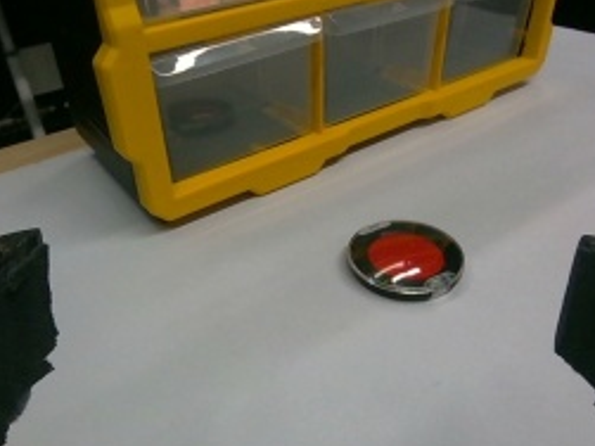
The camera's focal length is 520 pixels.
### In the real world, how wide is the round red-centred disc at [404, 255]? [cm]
6

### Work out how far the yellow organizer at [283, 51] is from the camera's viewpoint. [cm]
31

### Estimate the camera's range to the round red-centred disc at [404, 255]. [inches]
11

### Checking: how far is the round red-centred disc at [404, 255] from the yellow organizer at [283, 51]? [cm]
14

